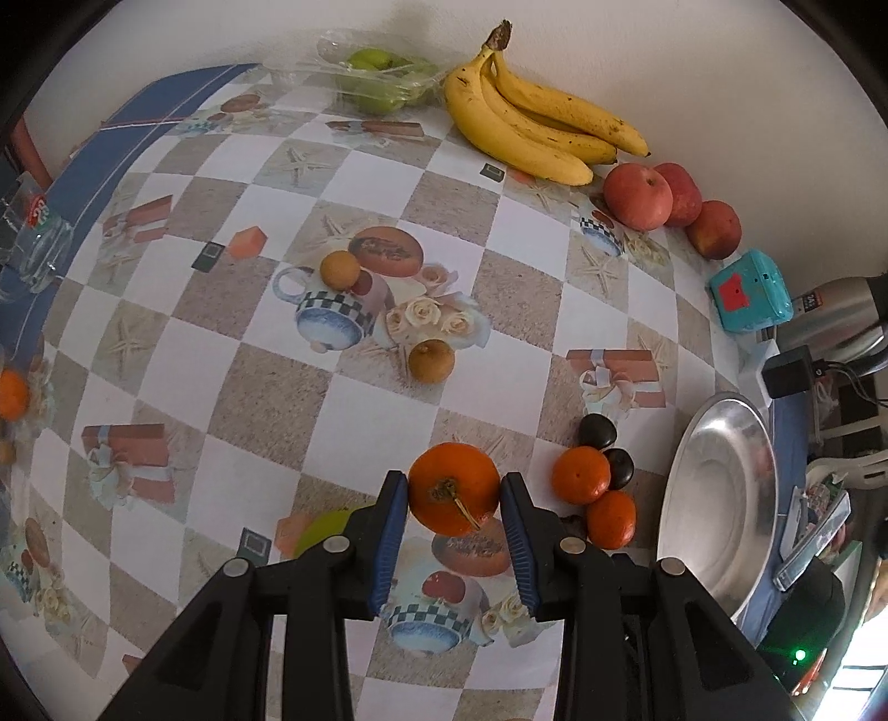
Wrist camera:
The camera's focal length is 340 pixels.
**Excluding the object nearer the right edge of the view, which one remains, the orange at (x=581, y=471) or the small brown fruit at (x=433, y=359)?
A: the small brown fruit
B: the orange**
A

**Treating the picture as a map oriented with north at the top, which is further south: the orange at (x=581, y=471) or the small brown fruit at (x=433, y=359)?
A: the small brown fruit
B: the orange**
B

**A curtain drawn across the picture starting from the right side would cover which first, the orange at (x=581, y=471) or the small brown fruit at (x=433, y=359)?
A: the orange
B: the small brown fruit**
A

